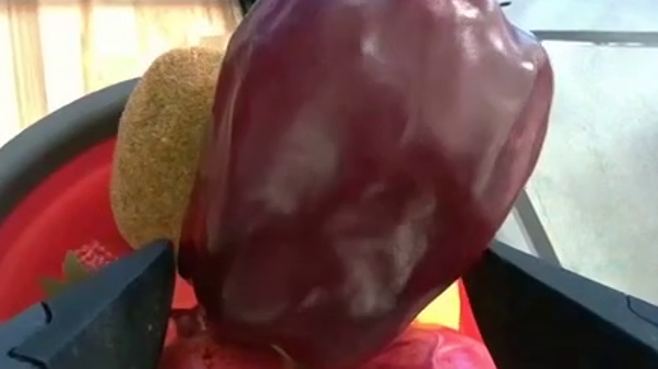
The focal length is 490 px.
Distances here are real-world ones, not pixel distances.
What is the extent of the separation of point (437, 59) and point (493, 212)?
0.030 metres

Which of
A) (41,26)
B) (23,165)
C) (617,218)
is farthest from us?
(617,218)

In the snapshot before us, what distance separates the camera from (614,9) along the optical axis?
2.525 m

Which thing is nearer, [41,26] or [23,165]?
[23,165]

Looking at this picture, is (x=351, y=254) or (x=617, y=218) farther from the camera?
(x=617, y=218)

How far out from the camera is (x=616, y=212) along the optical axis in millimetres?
1856

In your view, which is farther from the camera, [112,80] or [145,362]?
[112,80]

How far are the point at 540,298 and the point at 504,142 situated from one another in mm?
26

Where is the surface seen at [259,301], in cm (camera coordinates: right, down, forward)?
(-1.4, 2.3, 9.6)

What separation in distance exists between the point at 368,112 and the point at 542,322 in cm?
4.4

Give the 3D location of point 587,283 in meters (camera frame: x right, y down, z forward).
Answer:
(0.042, 0.016, 0.085)

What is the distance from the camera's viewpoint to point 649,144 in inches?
82.99

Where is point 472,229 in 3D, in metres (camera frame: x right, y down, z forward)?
(0.026, 0.008, 0.092)

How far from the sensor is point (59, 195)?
6.09 inches

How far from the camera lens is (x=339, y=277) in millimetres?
93

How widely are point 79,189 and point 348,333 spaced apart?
0.366 feet

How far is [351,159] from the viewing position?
0.276 feet

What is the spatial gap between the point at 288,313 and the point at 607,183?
2.086 metres

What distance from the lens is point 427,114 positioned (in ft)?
0.271

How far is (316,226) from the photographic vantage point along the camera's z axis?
0.088m

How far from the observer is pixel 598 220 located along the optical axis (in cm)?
180.6

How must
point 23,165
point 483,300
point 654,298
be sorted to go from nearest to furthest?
point 483,300, point 23,165, point 654,298

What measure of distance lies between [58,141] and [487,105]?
0.129 meters
